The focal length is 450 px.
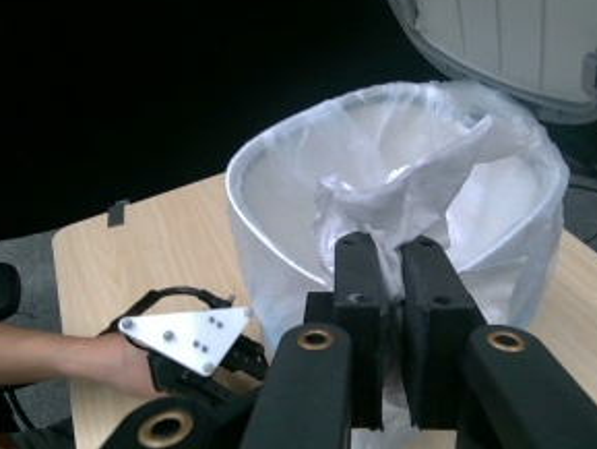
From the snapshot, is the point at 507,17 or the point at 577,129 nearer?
the point at 507,17

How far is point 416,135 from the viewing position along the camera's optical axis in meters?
0.380

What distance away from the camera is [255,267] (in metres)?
0.282

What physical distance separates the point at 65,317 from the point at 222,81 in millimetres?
882

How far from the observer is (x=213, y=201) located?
2.190ft

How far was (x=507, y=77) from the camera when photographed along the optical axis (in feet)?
1.010

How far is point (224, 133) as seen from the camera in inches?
53.88

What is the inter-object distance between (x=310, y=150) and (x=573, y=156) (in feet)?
5.631

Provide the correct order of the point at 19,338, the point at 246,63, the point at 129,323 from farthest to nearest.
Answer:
1. the point at 246,63
2. the point at 19,338
3. the point at 129,323

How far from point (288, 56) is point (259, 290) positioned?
112.2 centimetres

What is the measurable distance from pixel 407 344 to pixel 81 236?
636 millimetres

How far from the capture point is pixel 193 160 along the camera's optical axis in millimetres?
1386

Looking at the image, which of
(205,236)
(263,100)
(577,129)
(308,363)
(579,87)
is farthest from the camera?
(577,129)

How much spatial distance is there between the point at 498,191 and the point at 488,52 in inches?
4.02

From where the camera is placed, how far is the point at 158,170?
4.488ft

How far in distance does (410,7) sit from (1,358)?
0.447m

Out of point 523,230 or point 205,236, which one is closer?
point 523,230

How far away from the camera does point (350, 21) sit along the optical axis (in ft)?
4.253

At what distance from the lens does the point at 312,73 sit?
4.449 feet

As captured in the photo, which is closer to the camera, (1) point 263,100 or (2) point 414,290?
(2) point 414,290

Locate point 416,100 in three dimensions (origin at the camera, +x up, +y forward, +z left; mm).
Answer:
(102, 364, -97)

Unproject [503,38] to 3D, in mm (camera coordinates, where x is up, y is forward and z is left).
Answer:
(122, 285, -134)

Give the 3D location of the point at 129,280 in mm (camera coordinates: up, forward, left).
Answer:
(-69, 571, 207)
